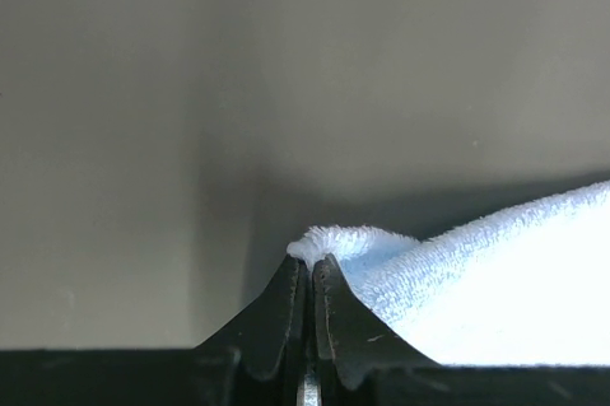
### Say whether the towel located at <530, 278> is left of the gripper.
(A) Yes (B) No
B

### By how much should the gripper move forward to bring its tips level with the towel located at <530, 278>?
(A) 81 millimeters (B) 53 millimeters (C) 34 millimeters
C

